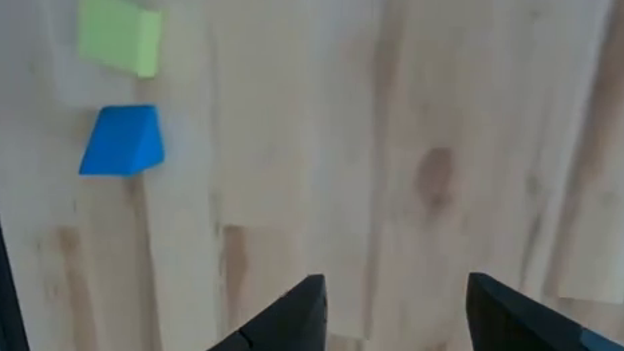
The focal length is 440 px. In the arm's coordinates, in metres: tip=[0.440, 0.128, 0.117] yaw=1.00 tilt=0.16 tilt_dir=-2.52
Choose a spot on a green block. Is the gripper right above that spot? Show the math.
Green block: at (118, 35)
Going straight down, the gripper lands at: (416, 183)
Gap right in the image ≈ -0.148 m
Gap up in the image ≈ 0.073 m
Image right, in the arm's axes = (cos(yaw), sin(yaw)) = (cos(1.00), sin(1.00)) = (0.540, 0.841)
Image up, in the arm's axes = (-sin(yaw), cos(yaw)) = (-0.841, 0.540)
Move = gap right × image right + gap up × image up = -0.148 × (0.540, 0.841) + 0.073 × (-0.841, 0.540) = (-0.141, -0.085) m
Target = tip + move = (0.440, 0.128) + (-0.141, -0.085) = (0.299, 0.043) m
Length of the move = √((-0.141)² + (-0.085)²) = 0.165 m
Lined up (within 0.02 m)? 0.165 ≥ 0.02, so no
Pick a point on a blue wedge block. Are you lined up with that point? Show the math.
Blue wedge block: at (122, 139)
Going straight down, the gripper lands at: (416, 183)
Gap right in the image ≈ -0.145 m
Gap up in the image ≈ 0.024 m
Image right, in the arm's axes = (cos(yaw), sin(yaw)) = (cos(1.00), sin(1.00)) = (0.540, 0.841)
Image up, in the arm's axes = (-sin(yaw), cos(yaw)) = (-0.841, 0.540)
Move = gap right × image right + gap up × image up = -0.145 × (0.540, 0.841) + 0.024 × (-0.841, 0.540) = (-0.098, -0.109) m
Target = tip + move = (0.440, 0.128) + (-0.098, -0.109) = (0.342, 0.019) m
Length of the move = √((-0.098)² + (-0.109)²) = 0.147 m
Lined up (within 0.02 m)? 0.147 ≥ 0.02, so no
